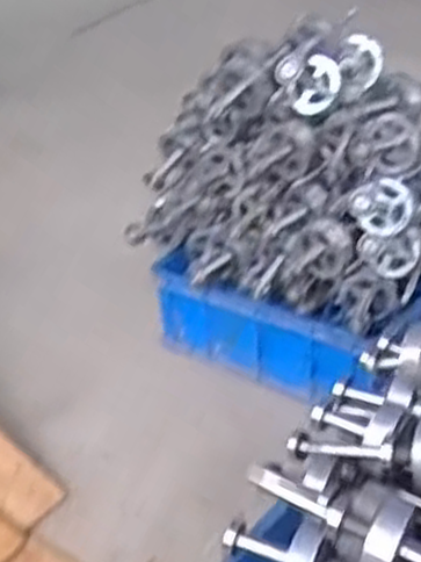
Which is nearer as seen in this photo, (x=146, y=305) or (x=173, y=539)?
(x=173, y=539)

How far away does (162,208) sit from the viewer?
4.396 feet

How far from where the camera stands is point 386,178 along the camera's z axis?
1152 millimetres

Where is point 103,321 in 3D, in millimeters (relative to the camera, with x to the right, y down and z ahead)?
(-188, 69, 1605)

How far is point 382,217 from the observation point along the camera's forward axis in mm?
1141

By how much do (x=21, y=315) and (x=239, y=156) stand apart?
2.025 feet

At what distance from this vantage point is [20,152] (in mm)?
2337

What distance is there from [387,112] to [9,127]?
1.43 metres

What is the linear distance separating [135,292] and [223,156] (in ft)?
1.34

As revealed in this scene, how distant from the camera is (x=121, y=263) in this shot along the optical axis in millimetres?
1619

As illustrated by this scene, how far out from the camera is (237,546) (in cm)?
87.7

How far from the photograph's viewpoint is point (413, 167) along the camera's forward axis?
1.15 metres

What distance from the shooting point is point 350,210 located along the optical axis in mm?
1131

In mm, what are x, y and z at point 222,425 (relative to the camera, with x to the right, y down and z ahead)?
(19, 204, 1274)

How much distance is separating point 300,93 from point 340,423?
1.515 ft

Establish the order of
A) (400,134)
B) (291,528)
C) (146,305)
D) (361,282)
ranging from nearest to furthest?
(291,528), (400,134), (361,282), (146,305)

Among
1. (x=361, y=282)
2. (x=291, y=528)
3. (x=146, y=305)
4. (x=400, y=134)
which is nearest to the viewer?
(x=291, y=528)

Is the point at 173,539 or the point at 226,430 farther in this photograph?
the point at 226,430

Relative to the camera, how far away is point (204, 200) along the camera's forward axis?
1.30 m

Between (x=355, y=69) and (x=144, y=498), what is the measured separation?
2.126 ft

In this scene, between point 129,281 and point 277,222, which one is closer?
point 277,222

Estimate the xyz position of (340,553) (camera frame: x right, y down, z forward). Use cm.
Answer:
(11.4, 23.5, 77.3)

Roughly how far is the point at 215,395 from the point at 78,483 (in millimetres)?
233
